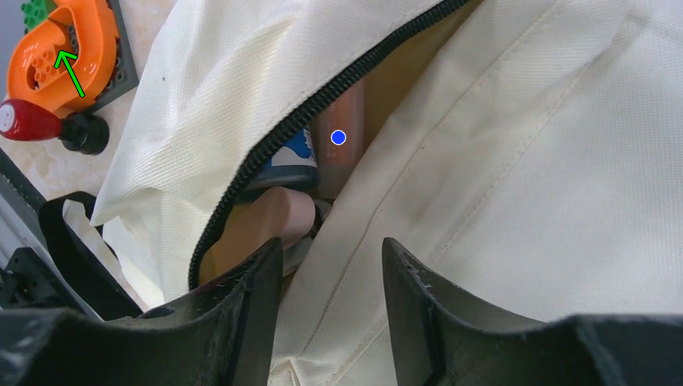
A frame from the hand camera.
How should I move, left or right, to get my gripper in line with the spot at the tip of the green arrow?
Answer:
Left
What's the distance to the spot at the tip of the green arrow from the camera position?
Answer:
34.5 centimeters
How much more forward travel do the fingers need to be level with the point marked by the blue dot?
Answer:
5.4 centimeters
